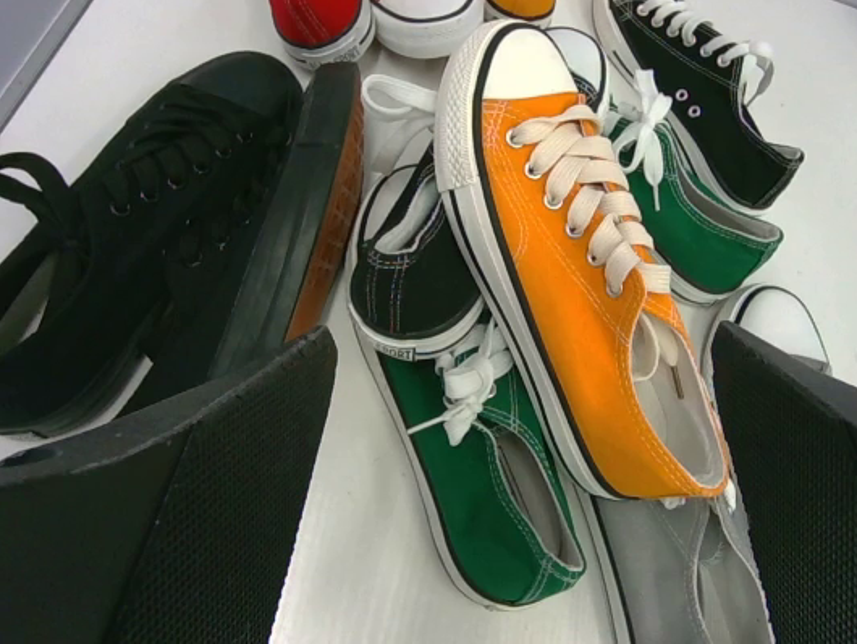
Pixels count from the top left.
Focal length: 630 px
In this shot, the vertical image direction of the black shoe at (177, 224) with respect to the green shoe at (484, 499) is up.
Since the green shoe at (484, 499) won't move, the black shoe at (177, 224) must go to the right in the image to meet it.
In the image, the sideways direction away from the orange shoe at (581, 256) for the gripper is left.
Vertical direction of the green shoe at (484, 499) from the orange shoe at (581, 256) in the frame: down
